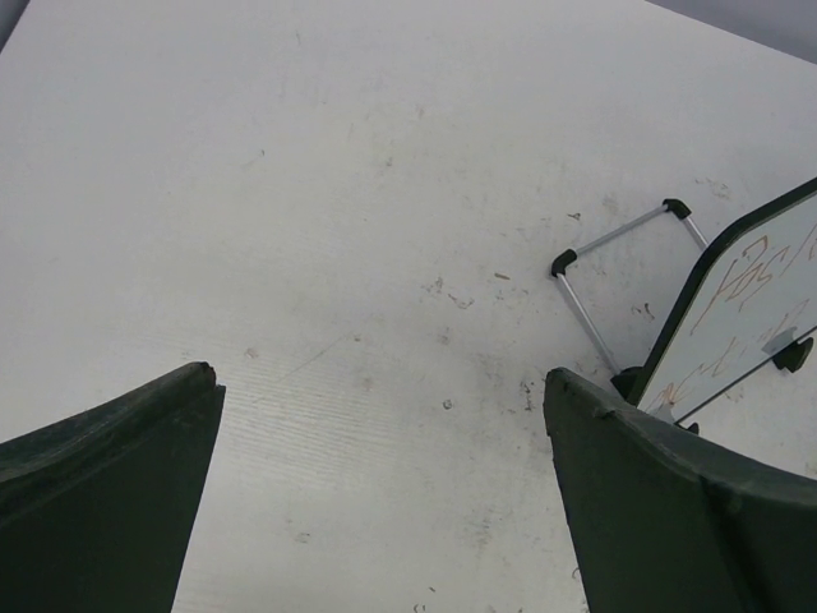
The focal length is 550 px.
Would you say the whiteboard seen at (793, 261) is left or right of the gripper?
right
After a 300 millimetres push forward along its pointing axis, is the end effector still shy of the whiteboard seen at (793, 261)?
no
